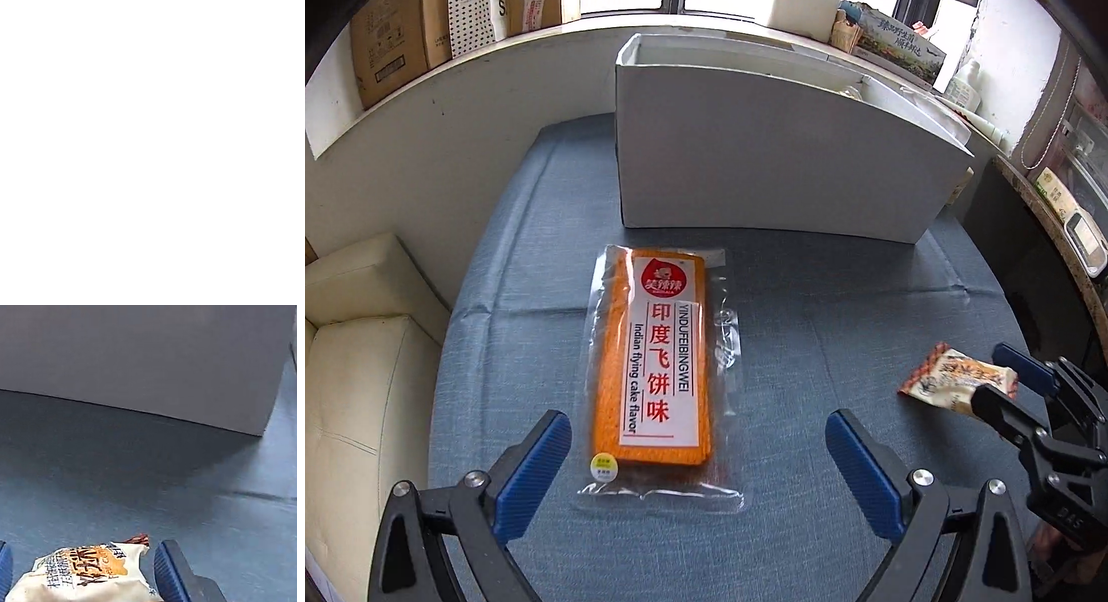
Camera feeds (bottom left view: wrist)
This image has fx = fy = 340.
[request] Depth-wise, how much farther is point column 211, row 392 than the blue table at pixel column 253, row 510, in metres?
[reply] 0.03
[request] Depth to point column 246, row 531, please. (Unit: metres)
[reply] 0.20
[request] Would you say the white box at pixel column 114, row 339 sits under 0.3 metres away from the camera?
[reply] yes
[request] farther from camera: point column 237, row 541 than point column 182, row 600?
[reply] yes
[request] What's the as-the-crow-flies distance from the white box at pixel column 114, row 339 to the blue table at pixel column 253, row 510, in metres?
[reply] 0.15
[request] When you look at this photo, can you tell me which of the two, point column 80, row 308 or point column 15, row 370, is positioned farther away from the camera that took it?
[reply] point column 15, row 370
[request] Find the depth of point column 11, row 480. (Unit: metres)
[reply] 0.21
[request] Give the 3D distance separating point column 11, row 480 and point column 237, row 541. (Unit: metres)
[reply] 0.15
